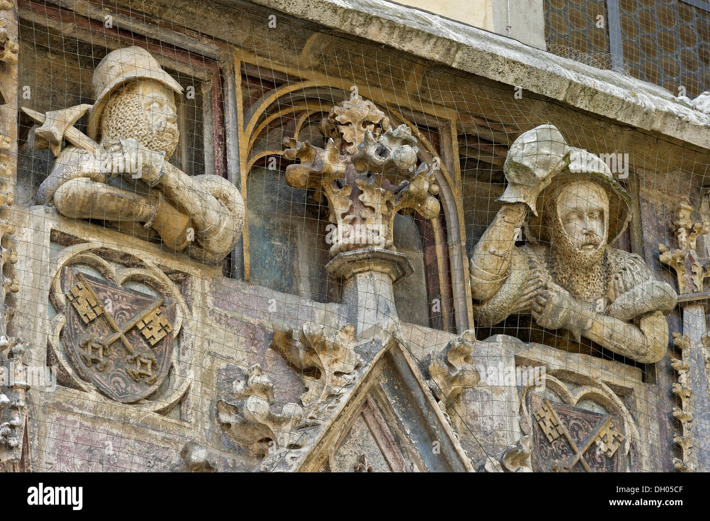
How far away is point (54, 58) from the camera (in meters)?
15.6

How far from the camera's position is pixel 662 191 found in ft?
60.2

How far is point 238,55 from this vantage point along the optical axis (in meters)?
16.3

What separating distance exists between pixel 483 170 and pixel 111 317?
391cm

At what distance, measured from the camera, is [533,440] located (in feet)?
52.1

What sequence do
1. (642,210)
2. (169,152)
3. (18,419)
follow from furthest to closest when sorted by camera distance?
(642,210)
(169,152)
(18,419)

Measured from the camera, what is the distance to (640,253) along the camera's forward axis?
17937 mm

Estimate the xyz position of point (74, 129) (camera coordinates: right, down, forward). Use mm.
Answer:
(-1229, -573, 14758)

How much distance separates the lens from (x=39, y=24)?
15.3 m

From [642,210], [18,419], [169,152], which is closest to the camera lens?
[18,419]

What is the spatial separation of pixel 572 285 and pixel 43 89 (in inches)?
119

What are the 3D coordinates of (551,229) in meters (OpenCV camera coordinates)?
(0.99, -0.16, 16.92)

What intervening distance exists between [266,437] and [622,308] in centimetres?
318

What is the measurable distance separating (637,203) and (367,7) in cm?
267

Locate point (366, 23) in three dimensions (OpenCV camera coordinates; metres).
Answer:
(0.05, -1.13, 16.05)

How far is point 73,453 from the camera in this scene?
13406mm

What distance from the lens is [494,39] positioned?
17.2 meters

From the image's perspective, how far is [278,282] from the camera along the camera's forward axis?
15.9 metres

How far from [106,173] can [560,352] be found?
3233 millimetres

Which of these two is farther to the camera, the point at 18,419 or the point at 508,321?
the point at 508,321

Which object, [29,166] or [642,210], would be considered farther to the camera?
[642,210]

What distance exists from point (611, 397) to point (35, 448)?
4.35m
